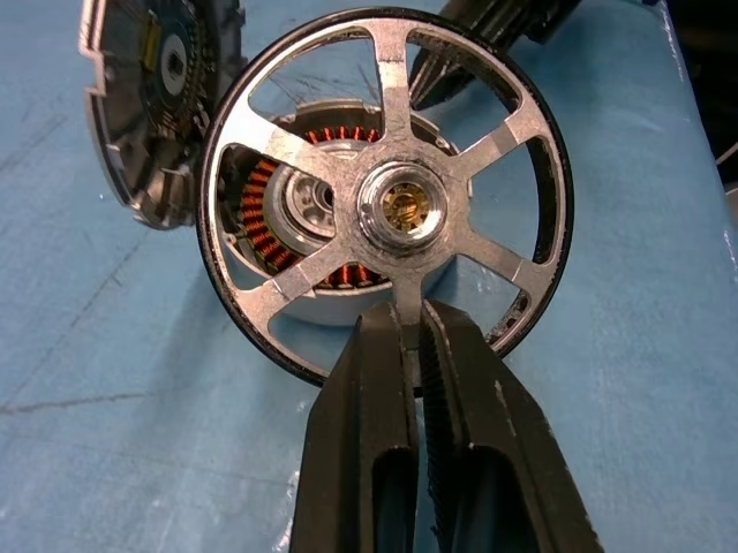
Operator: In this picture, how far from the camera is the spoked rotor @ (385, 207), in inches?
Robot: around 3.9 in
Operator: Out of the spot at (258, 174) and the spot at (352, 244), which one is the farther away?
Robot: the spot at (258, 174)
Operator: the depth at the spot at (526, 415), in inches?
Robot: around 2.6 in
